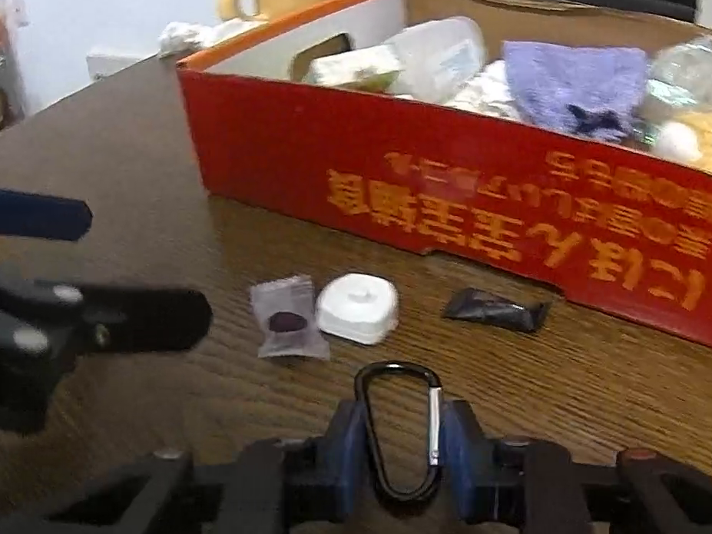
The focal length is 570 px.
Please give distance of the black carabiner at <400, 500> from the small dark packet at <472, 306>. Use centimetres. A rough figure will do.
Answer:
8 cm
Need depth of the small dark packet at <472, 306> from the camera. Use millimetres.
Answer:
212 mm
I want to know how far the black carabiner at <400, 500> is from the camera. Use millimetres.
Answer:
154 mm
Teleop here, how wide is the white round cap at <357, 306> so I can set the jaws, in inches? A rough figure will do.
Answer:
1 in
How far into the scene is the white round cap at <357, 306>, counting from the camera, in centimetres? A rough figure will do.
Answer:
21 cm
